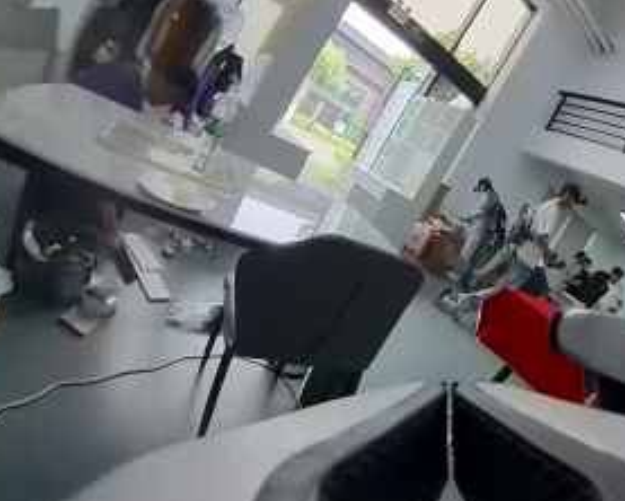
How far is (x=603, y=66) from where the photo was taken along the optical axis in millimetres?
3600

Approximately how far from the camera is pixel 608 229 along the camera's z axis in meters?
4.81

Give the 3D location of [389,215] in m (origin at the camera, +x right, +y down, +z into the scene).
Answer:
(0.772, -0.357, 3.451)

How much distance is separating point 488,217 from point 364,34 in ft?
9.64

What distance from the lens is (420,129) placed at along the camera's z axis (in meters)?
3.64

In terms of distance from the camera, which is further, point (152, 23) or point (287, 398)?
point (152, 23)

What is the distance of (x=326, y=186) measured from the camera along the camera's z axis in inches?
195.96

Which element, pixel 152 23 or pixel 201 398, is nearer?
pixel 201 398

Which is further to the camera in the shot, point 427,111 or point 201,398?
point 427,111

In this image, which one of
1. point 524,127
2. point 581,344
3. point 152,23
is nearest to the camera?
point 581,344

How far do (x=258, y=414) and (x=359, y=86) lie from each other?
431.6 cm

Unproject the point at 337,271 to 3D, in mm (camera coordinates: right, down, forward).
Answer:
(51, 45, 731)

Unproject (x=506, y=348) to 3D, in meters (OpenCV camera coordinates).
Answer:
(0.826, 0.469, 1.327)

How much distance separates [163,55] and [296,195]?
101.66 inches

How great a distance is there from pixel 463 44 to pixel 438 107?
5.279 ft

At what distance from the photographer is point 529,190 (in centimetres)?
495.3

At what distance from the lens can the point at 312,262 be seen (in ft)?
2.36

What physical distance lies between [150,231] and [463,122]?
9.884ft

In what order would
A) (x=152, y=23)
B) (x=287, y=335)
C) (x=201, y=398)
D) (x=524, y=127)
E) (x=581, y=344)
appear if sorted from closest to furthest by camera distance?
1. (x=581, y=344)
2. (x=287, y=335)
3. (x=201, y=398)
4. (x=152, y=23)
5. (x=524, y=127)

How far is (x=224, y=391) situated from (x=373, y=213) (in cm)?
243.4

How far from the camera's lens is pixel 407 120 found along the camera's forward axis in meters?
3.90

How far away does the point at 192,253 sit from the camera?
203.4 cm

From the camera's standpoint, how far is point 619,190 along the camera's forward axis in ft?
10.91
